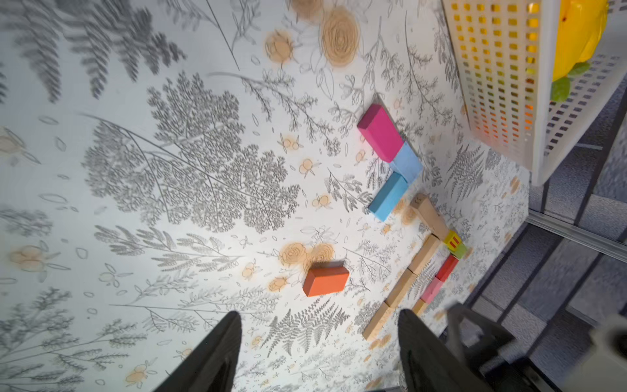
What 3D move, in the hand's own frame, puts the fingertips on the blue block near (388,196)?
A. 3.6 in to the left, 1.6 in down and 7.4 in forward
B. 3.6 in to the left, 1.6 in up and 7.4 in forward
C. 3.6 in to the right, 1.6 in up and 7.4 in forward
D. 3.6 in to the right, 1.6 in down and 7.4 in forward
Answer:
D
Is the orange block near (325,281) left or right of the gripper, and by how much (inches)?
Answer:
0.4 in to the right
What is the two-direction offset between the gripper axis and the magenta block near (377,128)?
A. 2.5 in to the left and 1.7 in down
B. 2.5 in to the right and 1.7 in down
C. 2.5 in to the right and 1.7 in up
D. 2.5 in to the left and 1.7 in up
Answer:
C
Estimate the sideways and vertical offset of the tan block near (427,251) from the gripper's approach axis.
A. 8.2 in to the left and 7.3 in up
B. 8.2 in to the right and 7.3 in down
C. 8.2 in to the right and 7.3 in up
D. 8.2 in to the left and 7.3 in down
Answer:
B
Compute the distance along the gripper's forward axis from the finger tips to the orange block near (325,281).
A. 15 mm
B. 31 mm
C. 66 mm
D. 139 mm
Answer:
D
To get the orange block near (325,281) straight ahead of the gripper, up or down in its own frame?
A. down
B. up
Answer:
A
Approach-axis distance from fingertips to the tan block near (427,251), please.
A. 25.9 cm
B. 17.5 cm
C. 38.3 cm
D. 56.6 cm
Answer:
A
